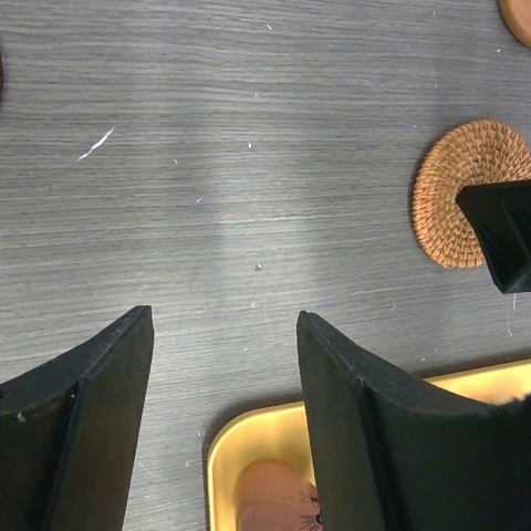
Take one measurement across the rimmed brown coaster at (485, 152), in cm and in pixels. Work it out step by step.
Real span ≈ 9.8 cm
Edges: (428, 253), (505, 124)
Apparent span = sqrt((505 - 428)^2 + (253 - 124)^2) = 150 px
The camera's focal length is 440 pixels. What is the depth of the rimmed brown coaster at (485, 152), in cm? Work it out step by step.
Depth = focal length * real span / apparent span = 440 * 9.8 / 150 = 28.7 cm
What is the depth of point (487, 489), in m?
0.047
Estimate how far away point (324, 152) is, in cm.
25.8
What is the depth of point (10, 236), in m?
0.223
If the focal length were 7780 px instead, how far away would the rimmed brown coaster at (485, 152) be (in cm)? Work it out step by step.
Depth = focal length * real span / apparent span = 7780 * 9.8 / 150 = 508.3 cm
